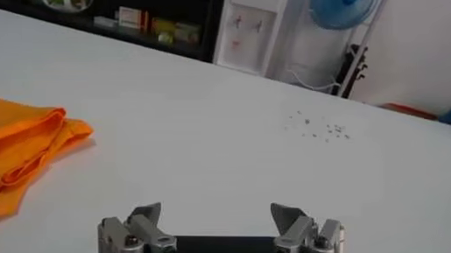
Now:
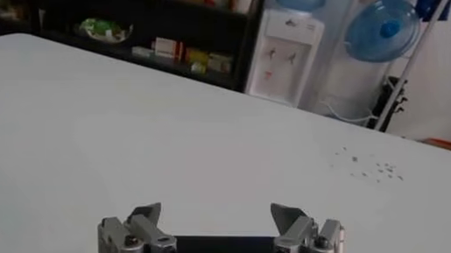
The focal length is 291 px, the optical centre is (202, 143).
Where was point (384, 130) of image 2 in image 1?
[346, 96]
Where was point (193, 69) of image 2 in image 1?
[160, 39]
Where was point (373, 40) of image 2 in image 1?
[335, 7]
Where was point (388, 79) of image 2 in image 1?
[350, 47]
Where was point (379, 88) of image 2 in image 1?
[342, 56]
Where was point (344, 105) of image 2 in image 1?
[309, 73]
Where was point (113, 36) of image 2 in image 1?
[72, 5]
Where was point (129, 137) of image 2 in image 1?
[86, 107]
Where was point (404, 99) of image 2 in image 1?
[364, 66]
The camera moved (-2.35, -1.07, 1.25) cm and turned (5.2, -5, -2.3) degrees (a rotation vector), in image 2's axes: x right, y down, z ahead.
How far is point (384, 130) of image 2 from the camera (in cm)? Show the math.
In image 1: (346, 96)
Lens distortion: small
With the camera's turn undone = (346, 96) rotated by (-5.2, 5, 2.3) degrees = (379, 128)
Shift in x = 379 − 384 = -5 px, too small to triangulate
Depth ≈ 165.3 cm
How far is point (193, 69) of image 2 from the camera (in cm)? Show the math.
In image 1: (160, 39)
Lens distortion: small
With the camera's turn undone = (160, 39) rotated by (-5.2, 5, 2.3) degrees = (190, 68)
Shift in x = 190 − 193 = -3 px, too small to triangulate
Depth ≈ 171.4 cm
